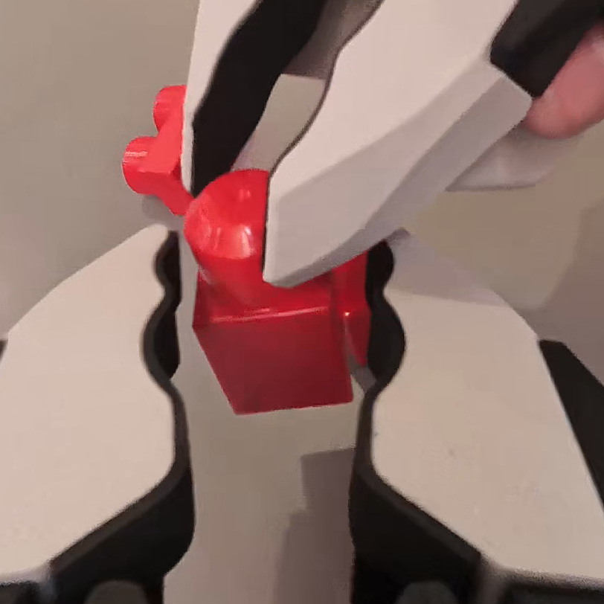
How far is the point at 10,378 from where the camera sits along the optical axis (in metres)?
0.084

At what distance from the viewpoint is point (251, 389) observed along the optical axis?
0.145 meters

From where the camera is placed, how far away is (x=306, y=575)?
19.5cm

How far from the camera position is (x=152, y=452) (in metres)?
0.074

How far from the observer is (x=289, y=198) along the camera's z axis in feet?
0.332

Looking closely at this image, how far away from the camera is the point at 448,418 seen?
81 mm

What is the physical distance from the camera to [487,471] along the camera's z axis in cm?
7.4
